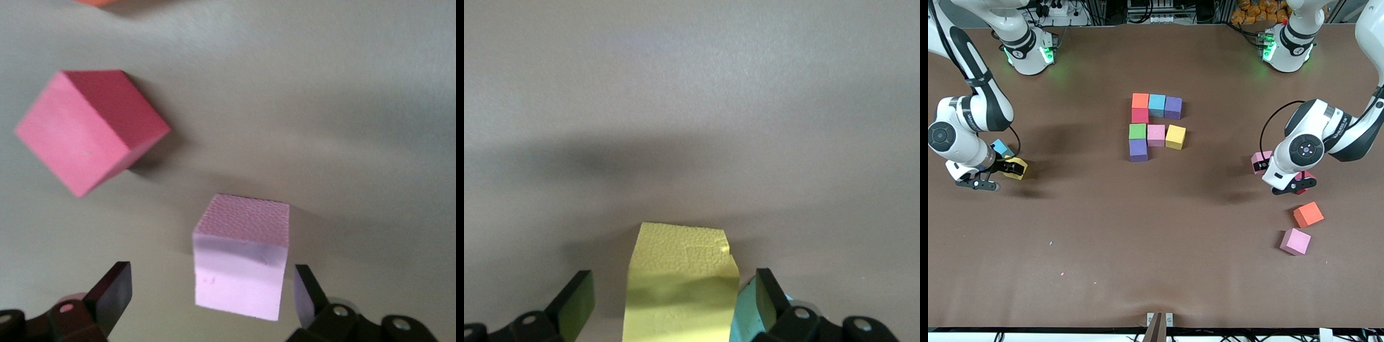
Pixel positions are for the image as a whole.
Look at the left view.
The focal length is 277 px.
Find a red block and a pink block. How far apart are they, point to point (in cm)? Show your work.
Red block: pixel (90, 129), depth ≈ 16.6 cm
Pink block: pixel (242, 267), depth ≈ 17.8 cm
Offset in the image plane ≈ 12.7 cm
Depth offset = 17.8 − 16.6 = 1.2 cm
Distance = √(offset in the image plane² + depth offset²) = √(12.7² + 1.2²) = 12.8 cm
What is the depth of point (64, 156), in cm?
17.7
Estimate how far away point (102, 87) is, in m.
0.178
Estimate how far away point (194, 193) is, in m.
0.236
